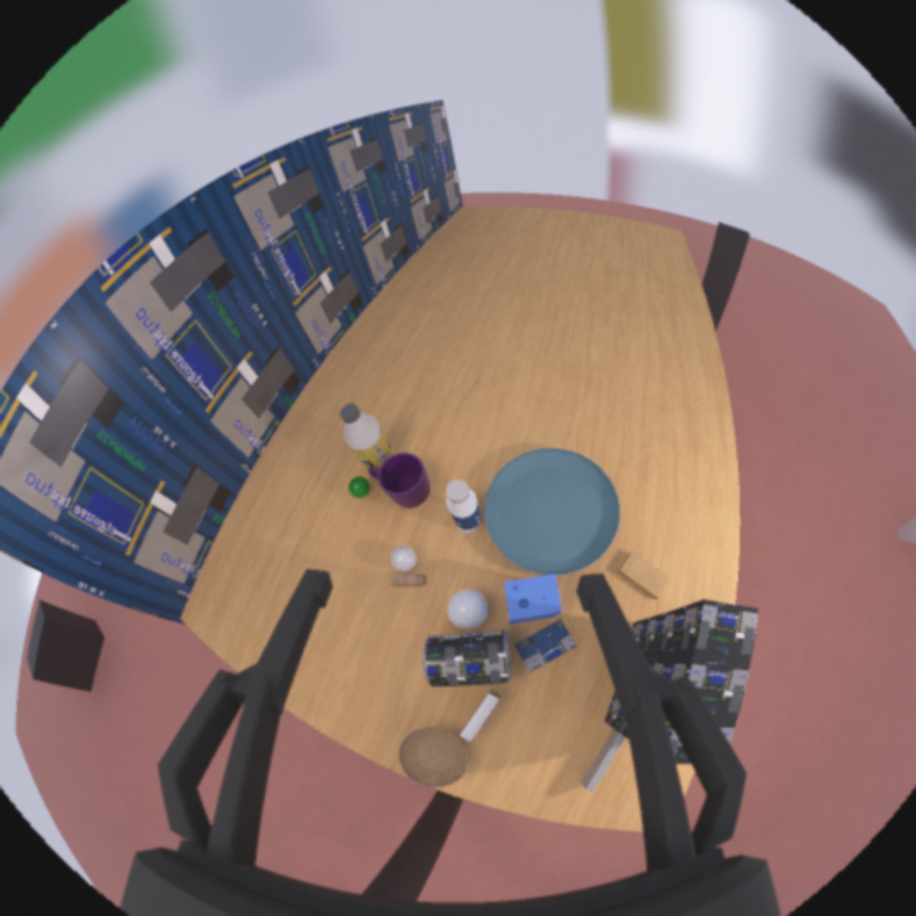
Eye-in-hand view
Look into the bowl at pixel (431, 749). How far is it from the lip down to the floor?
approximately 23 mm
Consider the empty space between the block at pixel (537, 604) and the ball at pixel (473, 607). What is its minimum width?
approximately 28 mm
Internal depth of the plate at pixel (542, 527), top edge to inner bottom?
approximately 18 mm
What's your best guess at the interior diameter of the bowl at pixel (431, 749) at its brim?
approximately 95 mm
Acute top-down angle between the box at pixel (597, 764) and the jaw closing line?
approximately 61°
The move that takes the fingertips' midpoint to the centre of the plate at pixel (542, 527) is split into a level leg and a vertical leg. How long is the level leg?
approximately 203 mm
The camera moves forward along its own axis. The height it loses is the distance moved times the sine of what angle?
approximately 58°
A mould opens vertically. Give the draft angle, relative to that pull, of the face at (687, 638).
approximately 0°
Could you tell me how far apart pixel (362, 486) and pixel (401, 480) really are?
approximately 72 mm
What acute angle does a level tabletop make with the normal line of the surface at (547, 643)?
approximately 90°
